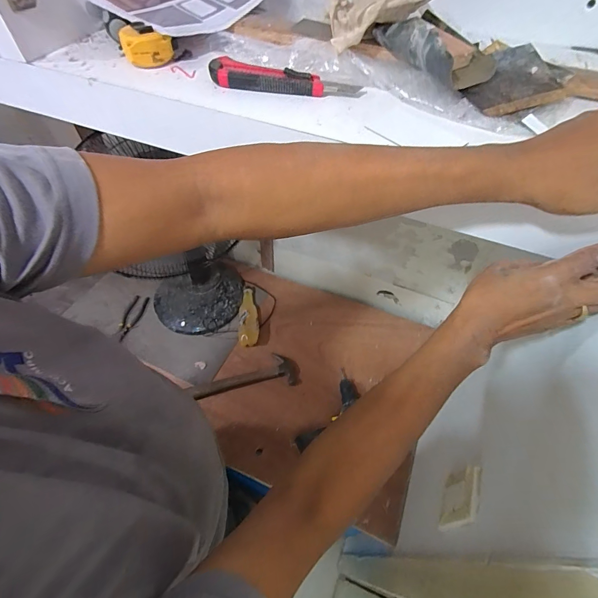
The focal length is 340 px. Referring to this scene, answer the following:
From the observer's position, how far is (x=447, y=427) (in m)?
0.687

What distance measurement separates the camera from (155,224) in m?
0.264

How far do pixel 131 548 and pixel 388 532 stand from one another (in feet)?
2.408

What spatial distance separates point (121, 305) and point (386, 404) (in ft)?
3.562

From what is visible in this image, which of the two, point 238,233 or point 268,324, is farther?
point 268,324

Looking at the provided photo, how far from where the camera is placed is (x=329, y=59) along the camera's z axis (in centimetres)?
40.1

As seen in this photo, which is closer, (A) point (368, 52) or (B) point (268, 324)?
(A) point (368, 52)

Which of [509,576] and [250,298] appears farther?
[250,298]

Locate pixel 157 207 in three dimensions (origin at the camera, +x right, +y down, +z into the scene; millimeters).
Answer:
(-108, -69, 262)

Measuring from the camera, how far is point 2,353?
0.205 meters

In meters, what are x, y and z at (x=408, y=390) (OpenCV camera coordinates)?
(0.109, 0.091, 0.343)

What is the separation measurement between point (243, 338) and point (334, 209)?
0.796 metres

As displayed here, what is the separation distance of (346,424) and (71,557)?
243 mm

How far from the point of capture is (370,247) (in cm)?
98.5

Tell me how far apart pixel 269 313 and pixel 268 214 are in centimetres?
84.7

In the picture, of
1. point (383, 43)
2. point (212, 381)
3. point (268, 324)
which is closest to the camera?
point (383, 43)

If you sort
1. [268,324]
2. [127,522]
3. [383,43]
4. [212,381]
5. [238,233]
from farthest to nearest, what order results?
[268,324] → [212,381] → [383,43] → [238,233] → [127,522]

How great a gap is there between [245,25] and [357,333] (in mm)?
821

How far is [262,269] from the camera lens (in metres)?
1.267

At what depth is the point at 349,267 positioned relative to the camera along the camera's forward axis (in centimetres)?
108.4

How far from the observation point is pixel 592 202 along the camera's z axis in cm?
25.5

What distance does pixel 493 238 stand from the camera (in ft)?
1.178

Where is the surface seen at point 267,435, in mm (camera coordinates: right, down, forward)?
(-84, 365, 920)
